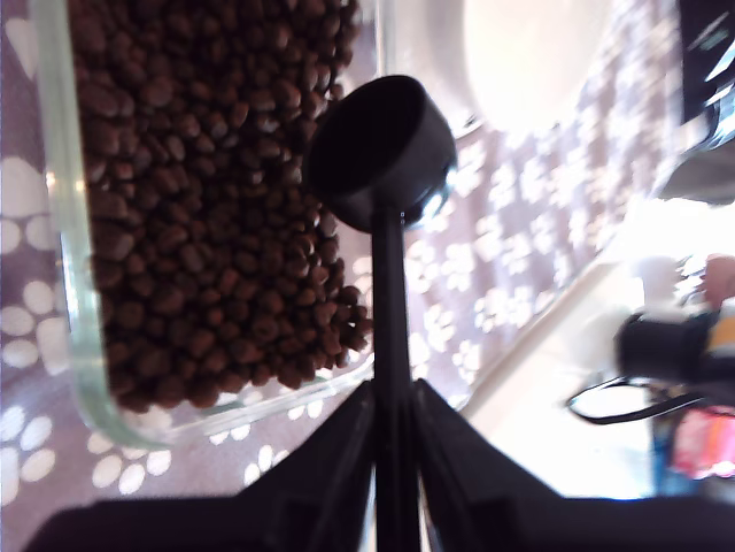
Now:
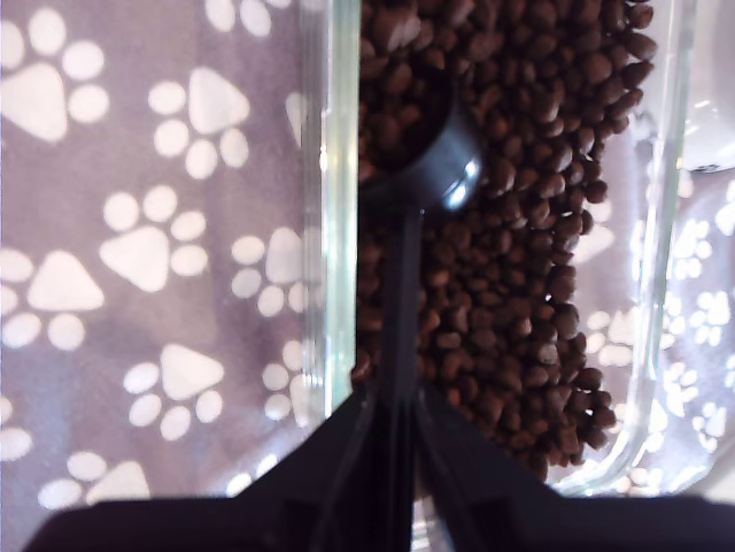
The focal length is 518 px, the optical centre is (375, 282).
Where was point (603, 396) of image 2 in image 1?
[361, 309]
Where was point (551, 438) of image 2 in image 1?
[317, 344]
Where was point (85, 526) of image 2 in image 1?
on the gripper
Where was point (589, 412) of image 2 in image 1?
[352, 324]
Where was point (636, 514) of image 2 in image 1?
on the gripper
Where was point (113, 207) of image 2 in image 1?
out of view
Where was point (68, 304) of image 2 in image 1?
out of view
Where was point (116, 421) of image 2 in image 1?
out of view
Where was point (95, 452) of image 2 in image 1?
out of view
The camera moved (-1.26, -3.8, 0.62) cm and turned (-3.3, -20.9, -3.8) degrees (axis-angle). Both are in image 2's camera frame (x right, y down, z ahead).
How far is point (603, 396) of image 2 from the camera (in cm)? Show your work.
In image 1: (361, 309)
Lens distortion: small
Corrected for the turn = (361, 309) rotated by (3.3, 20.9, 3.8) degrees = (556, 285)
Disparity in y = 285 - 396 = -111 px
Pixels from centre = 285 - 282 = 3 px
Depth = (focal length * move down - pixels from centre * move ahead) / disparity = (518 * (-3.8) - 3 * 0.62) / (-111) = (-1968.4 - 1.86) / (-111) = -1970.26 / (-111) = 17.8 cm
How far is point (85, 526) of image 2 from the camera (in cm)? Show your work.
In image 1: it moves with the camera, so can't triangulate
Depth ~ 5.6 cm
